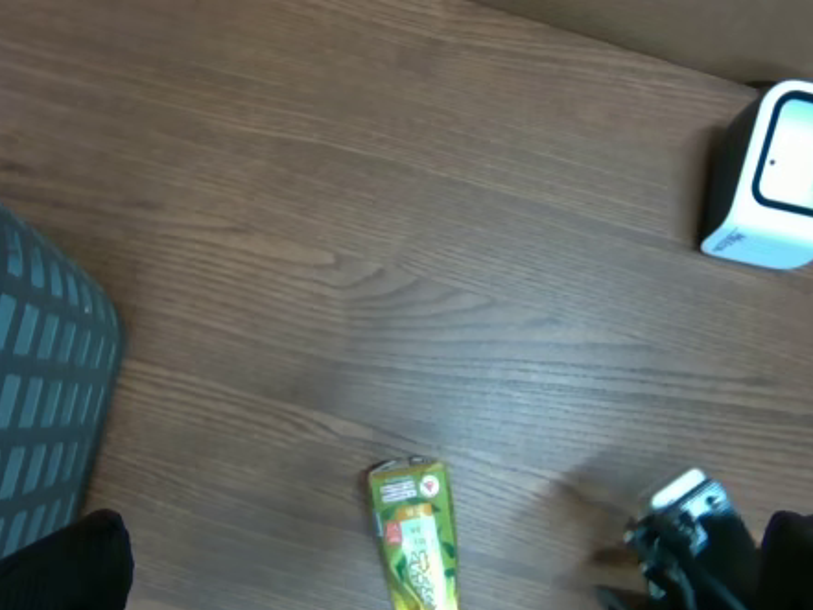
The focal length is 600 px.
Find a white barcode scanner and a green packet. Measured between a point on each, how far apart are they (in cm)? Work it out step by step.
White barcode scanner: pixel (793, 148), depth ≈ 43.9 cm
Green packet: pixel (408, 480), depth ≈ 41.7 cm
Offset across the image ≈ 37.1 cm
Depth offset = 43.9 - 41.7 = 2.2 cm
Distance = √(offset across the image² + depth offset²) = √(37.1² + 2.2²) = 37.2 cm
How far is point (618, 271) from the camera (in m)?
0.495
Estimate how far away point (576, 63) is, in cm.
52.1
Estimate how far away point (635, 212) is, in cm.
50.4
